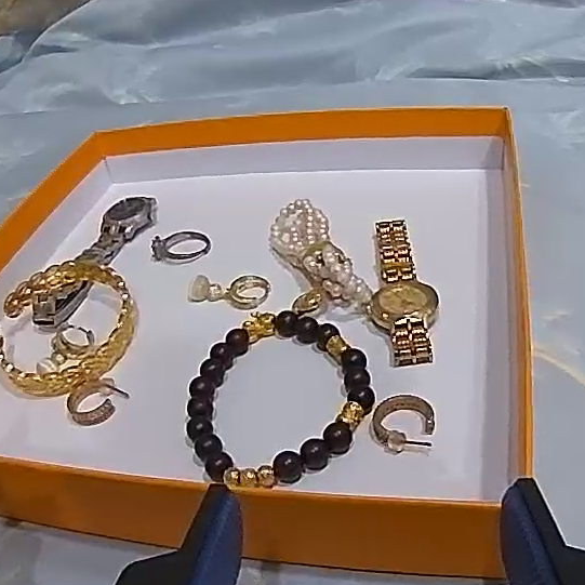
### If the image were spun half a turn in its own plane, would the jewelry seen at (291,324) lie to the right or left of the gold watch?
right

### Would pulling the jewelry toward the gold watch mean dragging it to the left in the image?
no

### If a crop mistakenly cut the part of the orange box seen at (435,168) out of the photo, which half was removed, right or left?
right

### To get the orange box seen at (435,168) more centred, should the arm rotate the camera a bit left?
no

